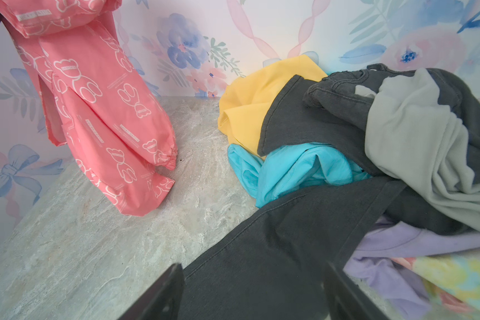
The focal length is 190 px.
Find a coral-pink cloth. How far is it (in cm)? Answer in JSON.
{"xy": [104, 115], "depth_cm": 33.3}
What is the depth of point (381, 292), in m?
0.245
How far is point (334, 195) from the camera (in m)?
0.256
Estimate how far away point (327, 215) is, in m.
0.257
